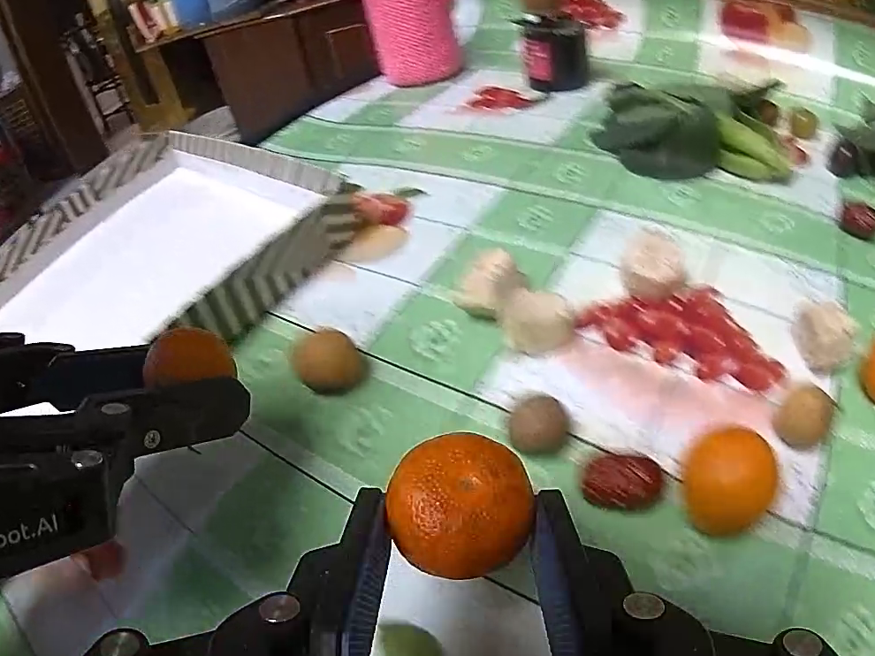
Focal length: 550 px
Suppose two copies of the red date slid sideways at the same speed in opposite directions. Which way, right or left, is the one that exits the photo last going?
left
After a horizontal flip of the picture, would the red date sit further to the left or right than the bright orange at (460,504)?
left
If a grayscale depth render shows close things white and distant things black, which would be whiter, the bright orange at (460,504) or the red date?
the bright orange
